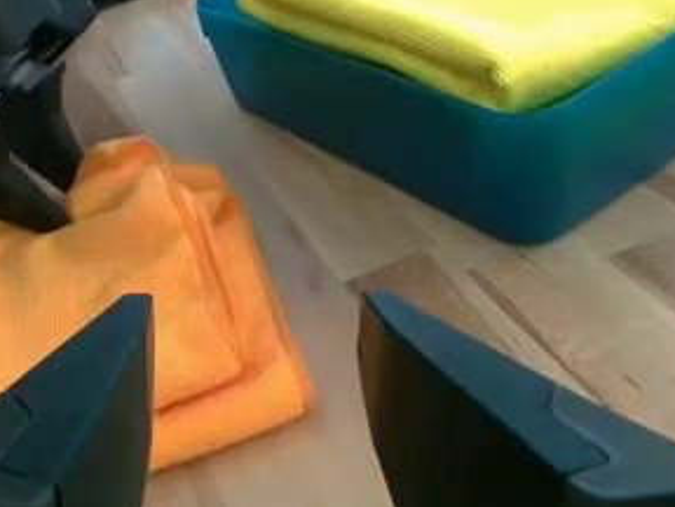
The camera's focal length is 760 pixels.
[request] Depth to the point at (301,362), please. [centimetres]
[reply] 28.9cm.
[request] checking depth order, the point at (111,118) or the point at (202,334) nearer the camera?
[reply] The point at (202,334).
[request] Let me know the depth of the point at (570,261). [centimetres]
[reply] 31.4cm.
[request] What's the distance from my viewpoint to the point at (104,88)? [centimetres]
[reply] 51.9cm.
[request] The point at (514,468) and the point at (66,26): which of them is farther from the lens?
[reply] The point at (66,26).
[request] Estimate how far the point at (570,261) lies from the point at (514,468) in the physical scene. [centimetres]
[reply] 25.4cm.
